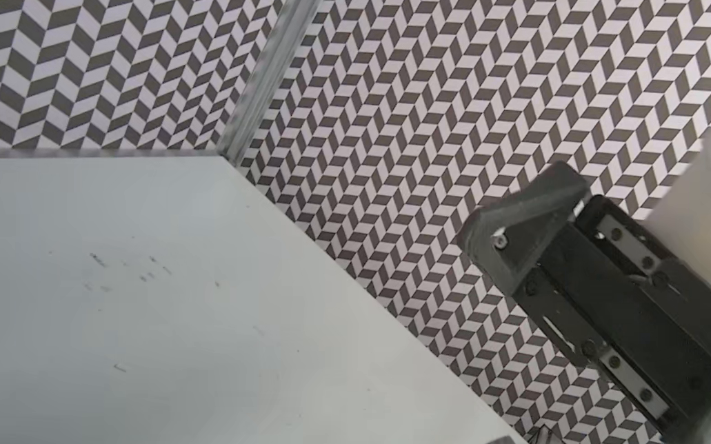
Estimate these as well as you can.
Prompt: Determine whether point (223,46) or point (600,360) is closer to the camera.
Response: Of point (223,46) and point (600,360), the lower depth value goes to point (600,360).

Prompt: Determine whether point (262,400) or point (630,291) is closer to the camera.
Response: Of point (262,400) and point (630,291), the lower depth value goes to point (630,291).

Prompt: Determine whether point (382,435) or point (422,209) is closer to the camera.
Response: Of point (382,435) and point (422,209), the lower depth value goes to point (382,435).

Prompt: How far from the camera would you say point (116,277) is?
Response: The z-distance from the camera to point (116,277) is 0.572 metres.

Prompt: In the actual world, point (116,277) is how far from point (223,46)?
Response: The 3D distance between point (116,277) and point (223,46) comes to 0.379 metres.

